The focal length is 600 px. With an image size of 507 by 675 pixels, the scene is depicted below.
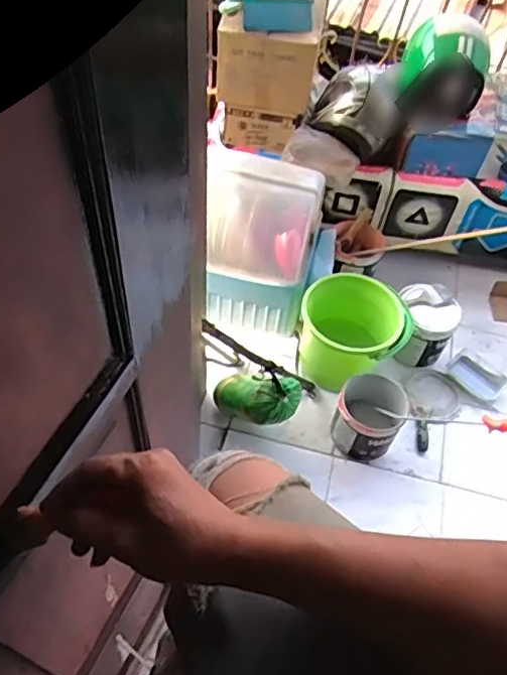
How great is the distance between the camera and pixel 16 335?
1.195 ft

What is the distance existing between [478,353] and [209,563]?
165.6cm

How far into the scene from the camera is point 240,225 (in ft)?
5.42

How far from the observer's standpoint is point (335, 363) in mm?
1619

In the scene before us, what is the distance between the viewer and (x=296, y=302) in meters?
1.75

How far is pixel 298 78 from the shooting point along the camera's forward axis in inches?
69.13

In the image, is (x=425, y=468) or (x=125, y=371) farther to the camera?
(x=425, y=468)

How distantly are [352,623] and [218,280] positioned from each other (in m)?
1.45

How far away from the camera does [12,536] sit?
17.99 inches

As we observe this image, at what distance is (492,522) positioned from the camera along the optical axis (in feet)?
5.04

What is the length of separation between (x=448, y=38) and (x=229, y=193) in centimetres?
77.2

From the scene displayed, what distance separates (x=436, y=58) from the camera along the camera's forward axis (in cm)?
174.4

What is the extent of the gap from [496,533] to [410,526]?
219 millimetres

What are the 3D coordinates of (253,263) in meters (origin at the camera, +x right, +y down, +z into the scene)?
(0.000, -0.206, 1.673)

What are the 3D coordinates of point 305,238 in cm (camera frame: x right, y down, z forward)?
(14.6, -27.8, 168.8)

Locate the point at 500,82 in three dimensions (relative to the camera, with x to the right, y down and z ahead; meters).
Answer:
(0.800, -0.829, 1.977)

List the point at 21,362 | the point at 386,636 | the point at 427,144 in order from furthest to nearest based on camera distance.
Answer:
the point at 427,144 → the point at 21,362 → the point at 386,636

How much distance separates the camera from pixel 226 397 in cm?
160.5

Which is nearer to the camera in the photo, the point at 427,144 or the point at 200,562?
the point at 200,562

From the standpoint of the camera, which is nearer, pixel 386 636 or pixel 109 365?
pixel 386 636

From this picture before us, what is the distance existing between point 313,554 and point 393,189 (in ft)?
5.60

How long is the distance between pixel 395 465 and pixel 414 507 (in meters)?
0.12

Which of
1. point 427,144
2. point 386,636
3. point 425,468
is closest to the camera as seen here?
point 386,636
